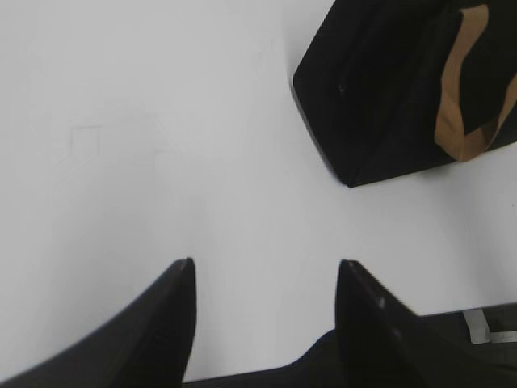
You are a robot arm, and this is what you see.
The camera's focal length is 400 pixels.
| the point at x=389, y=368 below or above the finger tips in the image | below |
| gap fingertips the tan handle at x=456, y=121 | 34.9 cm |
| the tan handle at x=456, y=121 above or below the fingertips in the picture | above |
